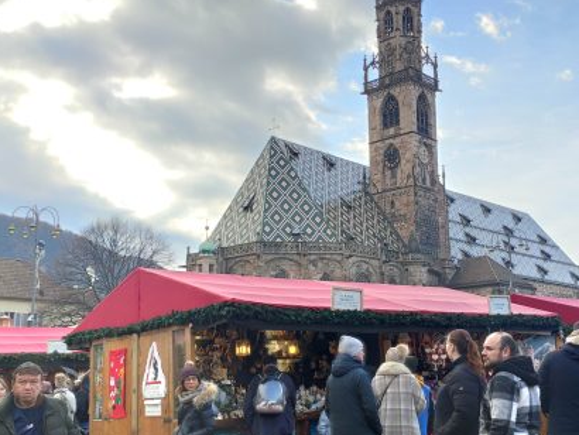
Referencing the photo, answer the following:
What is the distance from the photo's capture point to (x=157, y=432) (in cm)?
999

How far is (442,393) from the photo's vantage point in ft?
18.5

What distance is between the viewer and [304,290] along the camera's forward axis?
11.9 metres

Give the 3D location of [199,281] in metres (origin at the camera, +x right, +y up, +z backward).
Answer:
(-1.26, -0.91, -10.66)

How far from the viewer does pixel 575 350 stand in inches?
244

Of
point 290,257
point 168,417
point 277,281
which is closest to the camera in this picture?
point 168,417

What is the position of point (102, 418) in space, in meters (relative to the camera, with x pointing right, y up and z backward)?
(-2.84, -3.07, -11.54)

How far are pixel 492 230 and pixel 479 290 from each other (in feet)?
45.8

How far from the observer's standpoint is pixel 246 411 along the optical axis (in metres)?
9.21

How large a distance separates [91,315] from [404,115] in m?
55.5

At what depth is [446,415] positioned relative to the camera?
5580mm

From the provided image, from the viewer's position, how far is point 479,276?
63463mm

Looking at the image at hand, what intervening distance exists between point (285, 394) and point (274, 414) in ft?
1.10

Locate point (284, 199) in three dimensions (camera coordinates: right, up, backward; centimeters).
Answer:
(-32, 128, -5503)

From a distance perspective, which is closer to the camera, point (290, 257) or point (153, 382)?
point (153, 382)

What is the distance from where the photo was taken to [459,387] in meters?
5.49

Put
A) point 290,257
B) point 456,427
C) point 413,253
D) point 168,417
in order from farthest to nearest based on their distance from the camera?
point 413,253 > point 290,257 > point 168,417 > point 456,427

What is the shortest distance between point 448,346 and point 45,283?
55477 mm

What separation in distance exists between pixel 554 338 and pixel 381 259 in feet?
139

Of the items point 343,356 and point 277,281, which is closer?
point 343,356

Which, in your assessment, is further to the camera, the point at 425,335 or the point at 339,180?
the point at 339,180

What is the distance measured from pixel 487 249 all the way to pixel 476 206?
6.25 metres

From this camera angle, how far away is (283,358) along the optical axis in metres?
12.7
